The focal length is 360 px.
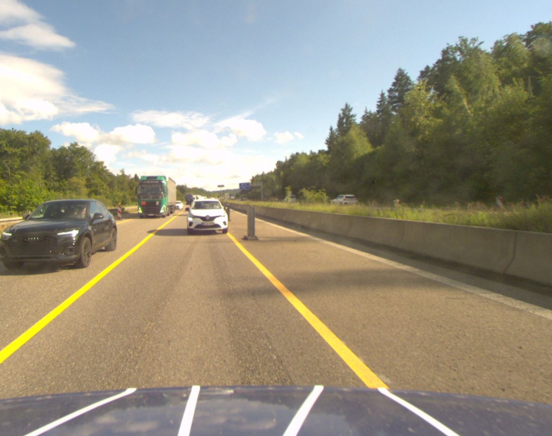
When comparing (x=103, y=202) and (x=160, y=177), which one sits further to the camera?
(x=103, y=202)

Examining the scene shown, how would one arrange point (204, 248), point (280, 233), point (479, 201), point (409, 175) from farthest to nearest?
point (409, 175) → point (479, 201) → point (280, 233) → point (204, 248)

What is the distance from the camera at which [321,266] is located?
29.9 ft

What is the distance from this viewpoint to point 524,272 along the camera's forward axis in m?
7.26

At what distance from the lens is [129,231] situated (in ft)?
59.0

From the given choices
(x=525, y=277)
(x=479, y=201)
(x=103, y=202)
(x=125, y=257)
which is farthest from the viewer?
(x=103, y=202)

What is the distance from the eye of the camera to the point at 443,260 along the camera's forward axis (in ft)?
30.1

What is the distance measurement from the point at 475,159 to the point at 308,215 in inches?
1219

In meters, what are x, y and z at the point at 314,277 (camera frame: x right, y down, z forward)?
(0.66, 1.22, 7.88)

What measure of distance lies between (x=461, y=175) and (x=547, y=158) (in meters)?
11.8

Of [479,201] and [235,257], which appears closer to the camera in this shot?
[235,257]

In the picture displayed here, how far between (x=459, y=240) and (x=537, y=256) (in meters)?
1.82

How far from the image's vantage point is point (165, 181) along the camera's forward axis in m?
30.7

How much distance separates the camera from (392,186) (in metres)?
58.1

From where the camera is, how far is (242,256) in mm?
10585

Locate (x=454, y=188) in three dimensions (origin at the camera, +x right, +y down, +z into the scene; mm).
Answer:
(18205, -3245, 44213)

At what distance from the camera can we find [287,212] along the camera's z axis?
79.6 ft

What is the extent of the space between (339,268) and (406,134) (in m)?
46.0

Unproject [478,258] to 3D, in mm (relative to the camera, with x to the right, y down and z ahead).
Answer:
(3808, 769, 8302)

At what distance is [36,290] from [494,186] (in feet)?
133

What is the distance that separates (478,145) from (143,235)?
33890mm

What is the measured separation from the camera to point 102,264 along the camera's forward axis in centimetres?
885

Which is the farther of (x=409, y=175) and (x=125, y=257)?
(x=409, y=175)
